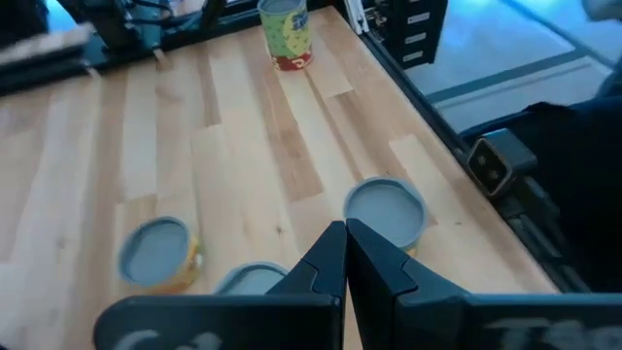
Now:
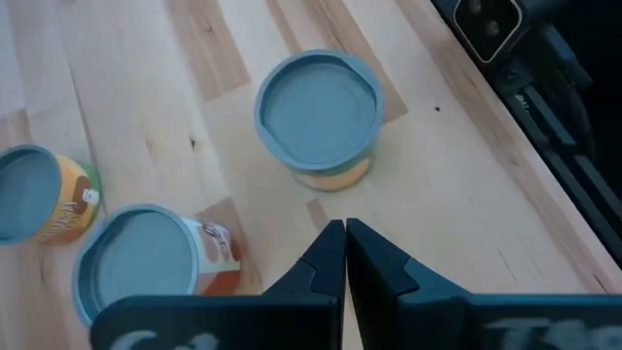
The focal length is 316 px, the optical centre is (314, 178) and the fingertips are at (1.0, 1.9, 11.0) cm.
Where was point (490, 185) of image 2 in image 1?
[502, 281]
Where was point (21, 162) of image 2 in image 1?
[157, 229]
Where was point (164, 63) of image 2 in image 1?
[262, 174]
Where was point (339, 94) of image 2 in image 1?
[397, 206]
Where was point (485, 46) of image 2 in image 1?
[490, 185]
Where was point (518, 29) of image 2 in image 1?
[510, 177]
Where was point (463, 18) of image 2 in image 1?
[474, 167]
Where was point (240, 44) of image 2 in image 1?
[318, 167]
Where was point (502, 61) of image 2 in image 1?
[502, 195]
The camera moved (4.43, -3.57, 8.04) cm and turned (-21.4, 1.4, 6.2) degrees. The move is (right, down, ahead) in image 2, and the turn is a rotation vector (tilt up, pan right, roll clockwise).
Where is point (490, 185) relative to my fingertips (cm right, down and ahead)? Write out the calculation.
In image 1: (502, 281)
Lens distortion: small
Without the rotation = (502, 281) rotated by (21.4, -1.4, -6.2) degrees = (488, 140)
Parallax in y = 140 - 185 = -45 px
Pixels from centre = 140 - 178 = -38 px
Depth = (focal length * move down - pixels from centre * move ahead) / parallax = (316 * (-3.57) - (-38) * 8.04) / (-45) = (-1128.12 - (-305.52)) / (-45) = -822.6 / (-45) = 18.3 cm
Right of the camera = (x - centre x) * depth / focal length = (490 - 314) * 18.3 / 316 = 10.2 cm
Down from the camera = (y - centre y) * depth / focal length = (185 - 178) * 18.3 / 316 = 0.4 cm
From the fingertips = (right, down, depth) - fingertips = (10.2, 0.4, 18.3) - (1.0, 1.9, 11.0) = (9.2, -1.5, 7.3) cm
Between the fingers? no
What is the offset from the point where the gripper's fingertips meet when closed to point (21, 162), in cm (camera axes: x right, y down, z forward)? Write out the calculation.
In image 1: (157, 229)
Lens distortion: small
Without the rotation = (157, 229) rotated by (21.4, -1.4, -6.2) degrees = (147, 127)
Parallax in x = 147 - 21 = 126 px
Pixels from centre = 147 - 314 = -167 px
Depth = (focal length * move right - pixels from centre * move ahead) / parallax = (316 * 4.43 - (-167) * 8.04) / 126 = (1399.88 - (-1342.68)) / 126 = 2742.56 / 126 = 21.8 cm
Right of the camera: about -20.4 cm
Down from the camera: about -1.1 cm
From the fingertips = (right, down, depth) - fingertips = (-20.4, -1.1, 21.8) - (1.0, 1.9, 11.0) = (-21.4, -3.0, 10.8) cm
Between the fingers? no
